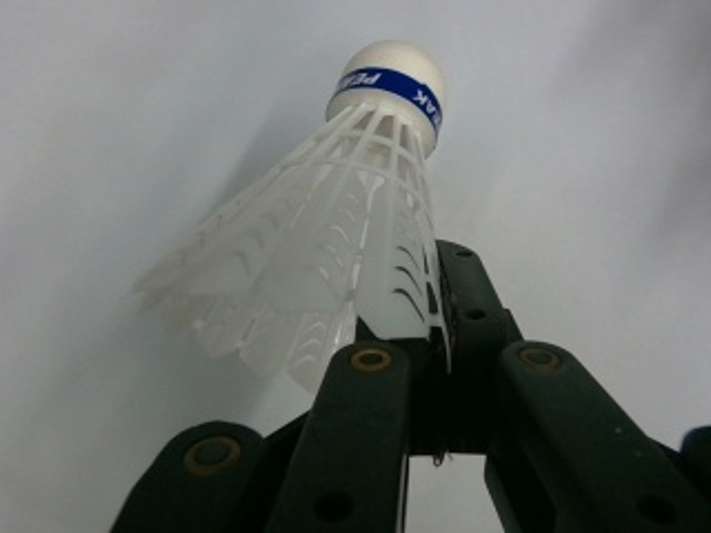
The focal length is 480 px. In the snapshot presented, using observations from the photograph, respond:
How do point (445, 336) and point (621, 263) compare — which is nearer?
point (445, 336)

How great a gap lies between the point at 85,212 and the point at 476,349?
0.16 metres

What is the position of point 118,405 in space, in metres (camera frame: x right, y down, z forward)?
(-0.086, 0.050, 0.179)

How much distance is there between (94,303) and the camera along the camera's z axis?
180 mm

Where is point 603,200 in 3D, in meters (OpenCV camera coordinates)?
(0.104, -0.027, 0.196)

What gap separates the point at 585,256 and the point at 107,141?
19.2cm

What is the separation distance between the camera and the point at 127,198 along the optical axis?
18.2 centimetres

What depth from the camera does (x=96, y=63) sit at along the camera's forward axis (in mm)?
183

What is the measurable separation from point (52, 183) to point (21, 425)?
3.43 inches

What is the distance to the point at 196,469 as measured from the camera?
0.06 metres

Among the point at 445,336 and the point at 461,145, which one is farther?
the point at 461,145

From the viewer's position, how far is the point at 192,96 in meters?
0.18

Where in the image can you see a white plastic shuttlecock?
(338, 223)

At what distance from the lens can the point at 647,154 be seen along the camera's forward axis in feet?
0.65

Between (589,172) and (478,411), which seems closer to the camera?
(478,411)

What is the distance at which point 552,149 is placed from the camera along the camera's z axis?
0.20 meters

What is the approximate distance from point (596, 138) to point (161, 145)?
6.87 inches

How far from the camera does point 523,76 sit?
0.641 feet
